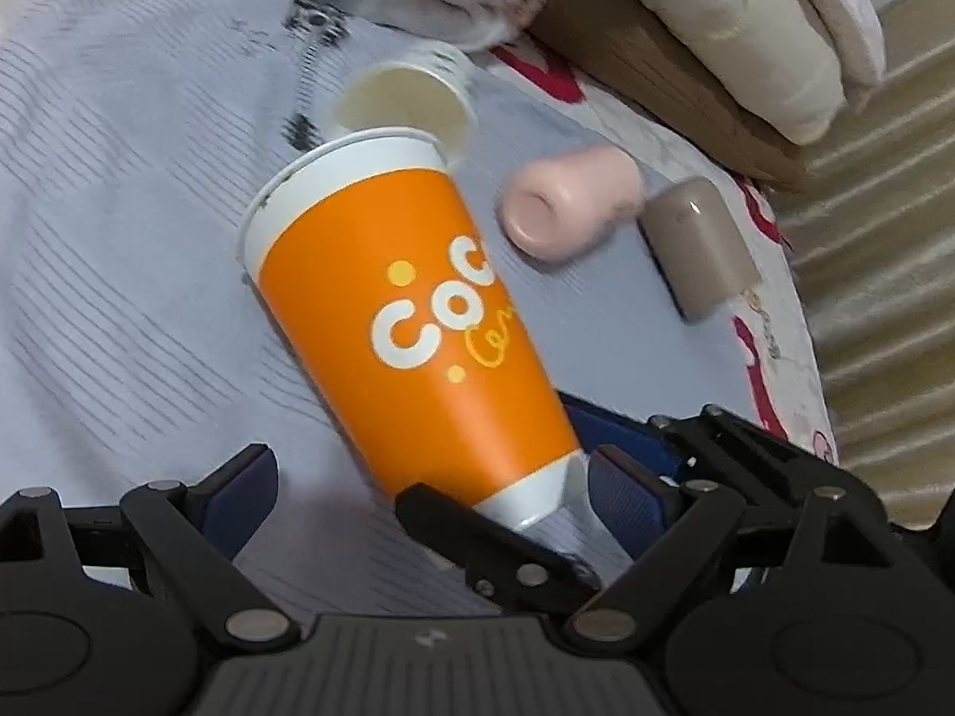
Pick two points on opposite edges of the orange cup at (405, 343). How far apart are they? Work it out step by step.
True size ≈ 6.5 cm
Endpoints: (317, 386), (508, 295)
Size in pixels = √((508 - 317)² + (386 - 295)²) = 212 px
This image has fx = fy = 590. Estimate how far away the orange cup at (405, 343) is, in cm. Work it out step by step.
Distance from the camera = focal length × true size / size in pixels = 590 × 6.5 / 212 = 18.1 cm
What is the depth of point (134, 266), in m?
0.204
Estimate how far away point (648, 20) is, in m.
0.515
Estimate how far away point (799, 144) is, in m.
0.727
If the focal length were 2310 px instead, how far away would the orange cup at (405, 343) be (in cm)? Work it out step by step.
Distance from the camera = focal length × true size / size in pixels = 2310 × 6.5 / 212 = 70.8 cm
